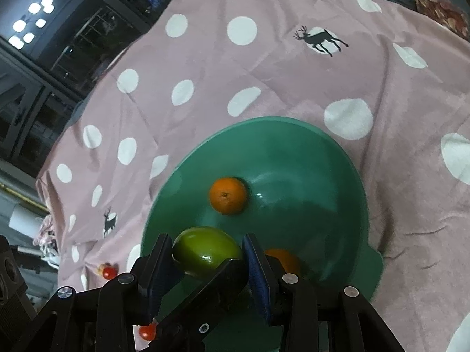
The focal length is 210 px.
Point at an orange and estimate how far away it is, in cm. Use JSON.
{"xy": [227, 192], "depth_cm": 22.7}
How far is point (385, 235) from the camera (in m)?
0.128
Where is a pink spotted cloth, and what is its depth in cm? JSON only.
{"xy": [262, 31], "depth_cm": 33.2}
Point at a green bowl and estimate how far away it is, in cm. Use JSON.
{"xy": [306, 206], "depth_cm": 19.0}
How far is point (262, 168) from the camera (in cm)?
22.9
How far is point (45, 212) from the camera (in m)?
1.073
